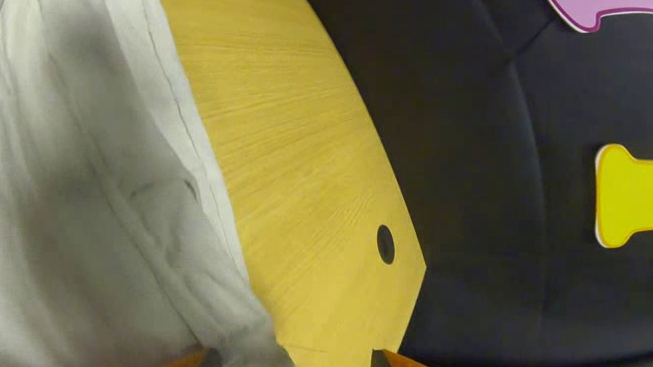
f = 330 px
Work out how far the spot at [358, 152] is from the spot at [553, 237]. I need it in centimeters.
Approx. 33.3 cm

Is it the spot at [160, 127] or the spot at [72, 85] that's farther from the camera?
The spot at [160, 127]

Which is closer to where the photo was taken from, the spot at [311, 268] or the spot at [553, 237]?
The spot at [311, 268]

